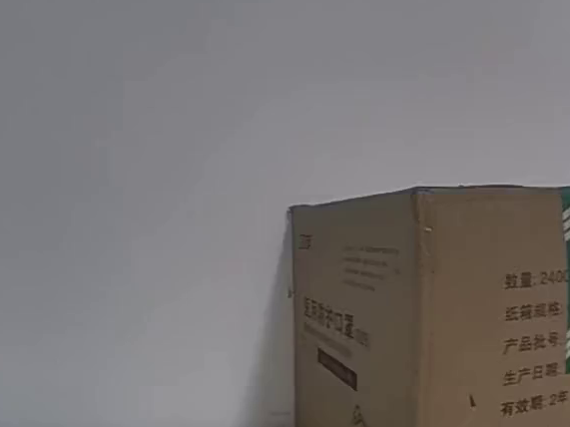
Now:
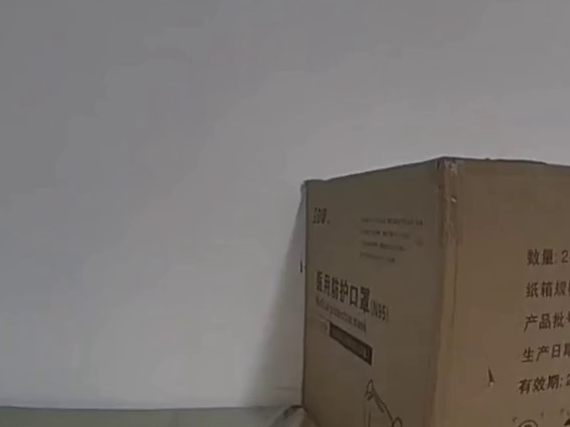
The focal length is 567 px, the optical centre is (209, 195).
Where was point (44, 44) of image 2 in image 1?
[27, 80]
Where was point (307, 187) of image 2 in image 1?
[293, 212]
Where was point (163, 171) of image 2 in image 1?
[149, 202]
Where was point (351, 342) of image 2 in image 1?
[338, 368]
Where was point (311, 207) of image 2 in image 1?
[297, 232]
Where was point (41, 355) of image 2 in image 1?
[35, 388]
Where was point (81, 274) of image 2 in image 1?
[71, 307]
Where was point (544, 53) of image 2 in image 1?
[526, 67]
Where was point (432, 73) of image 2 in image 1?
[414, 94]
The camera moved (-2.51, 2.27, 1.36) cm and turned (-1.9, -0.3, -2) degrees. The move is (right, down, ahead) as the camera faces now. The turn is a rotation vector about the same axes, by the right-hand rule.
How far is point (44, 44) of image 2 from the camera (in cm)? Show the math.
Same point in image 1: (27, 80)
Lens distortion: too large to triangulate
Depth ≈ 118.1 cm
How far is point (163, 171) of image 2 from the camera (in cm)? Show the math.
Same point in image 1: (149, 202)
Lens distortion: small
With the camera's turn undone = (149, 202) rotated by (1.9, 0.3, 2) degrees = (152, 181)
Disparity in x = 152 − 163 = -11 px
Pixels from centre = 152 − 209 = -57 px
Depth = (focal length × move right − pixels from centre × move ahead) / disparity = (567 × (-2.51) − (-57) × 1.36) / (-11) = (-1423.17 − (-77.52)) / (-11) = -1345.65 / (-11) = 122.3 cm
